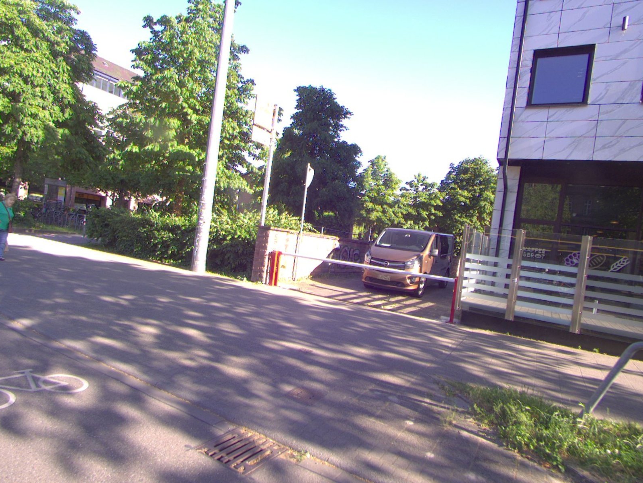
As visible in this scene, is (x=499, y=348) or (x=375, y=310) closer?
(x=499, y=348)

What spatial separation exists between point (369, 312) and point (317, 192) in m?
16.0

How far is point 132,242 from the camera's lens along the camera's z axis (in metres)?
14.6

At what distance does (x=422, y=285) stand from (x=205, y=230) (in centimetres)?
671

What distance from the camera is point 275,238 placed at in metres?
11.4

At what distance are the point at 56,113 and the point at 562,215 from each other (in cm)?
2319

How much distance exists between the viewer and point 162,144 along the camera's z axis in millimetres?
15997

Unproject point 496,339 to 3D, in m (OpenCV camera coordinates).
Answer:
(3.40, 1.83, 7.56)

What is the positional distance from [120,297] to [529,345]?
7.63m

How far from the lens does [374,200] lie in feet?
112

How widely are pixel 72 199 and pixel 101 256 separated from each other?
52153 millimetres

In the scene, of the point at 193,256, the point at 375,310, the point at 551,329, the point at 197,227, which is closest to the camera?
the point at 551,329

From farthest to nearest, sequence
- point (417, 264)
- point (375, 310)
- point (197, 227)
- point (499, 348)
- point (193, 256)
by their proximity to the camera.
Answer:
1. point (193, 256)
2. point (197, 227)
3. point (417, 264)
4. point (375, 310)
5. point (499, 348)

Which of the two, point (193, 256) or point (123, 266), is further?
point (193, 256)

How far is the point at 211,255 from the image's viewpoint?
46.5 ft

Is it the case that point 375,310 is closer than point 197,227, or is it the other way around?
point 375,310

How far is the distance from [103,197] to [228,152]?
5680 cm

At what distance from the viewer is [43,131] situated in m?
19.9

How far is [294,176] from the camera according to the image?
80.1ft

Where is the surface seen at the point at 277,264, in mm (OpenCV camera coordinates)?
(-1230, 622, 11197)

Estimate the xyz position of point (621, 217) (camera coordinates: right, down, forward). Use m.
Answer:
(8.66, -0.66, 11.22)

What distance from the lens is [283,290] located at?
10667mm

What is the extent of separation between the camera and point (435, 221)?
3548cm
